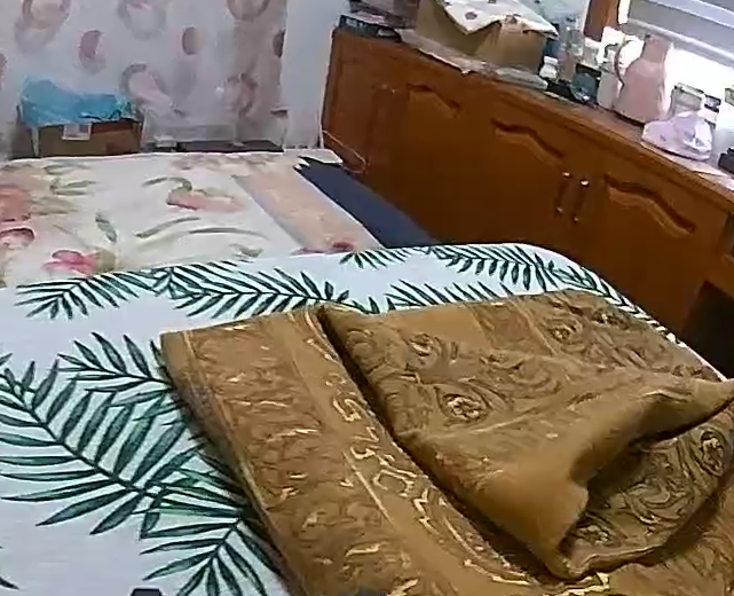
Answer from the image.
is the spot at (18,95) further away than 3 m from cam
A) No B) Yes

A

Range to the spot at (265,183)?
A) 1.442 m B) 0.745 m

A

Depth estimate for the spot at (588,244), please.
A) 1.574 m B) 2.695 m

A

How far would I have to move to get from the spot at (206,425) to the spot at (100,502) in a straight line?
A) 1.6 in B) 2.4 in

B

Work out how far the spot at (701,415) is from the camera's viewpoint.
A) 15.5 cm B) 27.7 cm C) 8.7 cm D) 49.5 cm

B

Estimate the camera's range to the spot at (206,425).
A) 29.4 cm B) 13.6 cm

A

